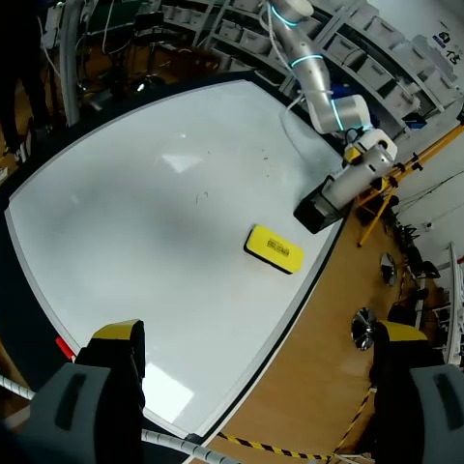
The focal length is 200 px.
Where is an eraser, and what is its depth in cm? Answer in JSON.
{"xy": [274, 247], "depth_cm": 36.4}
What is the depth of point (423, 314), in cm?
163.2
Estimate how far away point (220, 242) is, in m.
0.35
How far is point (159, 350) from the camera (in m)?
0.24
